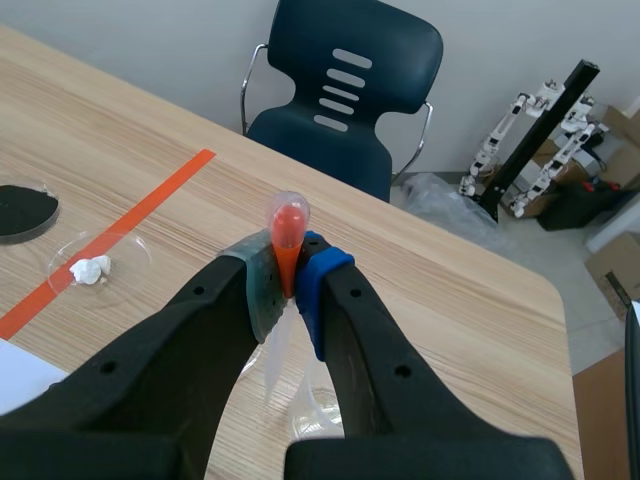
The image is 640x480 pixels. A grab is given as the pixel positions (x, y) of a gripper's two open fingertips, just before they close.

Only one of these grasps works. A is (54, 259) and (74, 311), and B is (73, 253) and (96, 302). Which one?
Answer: B

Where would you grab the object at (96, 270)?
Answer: [[76, 251], [107, 299]]

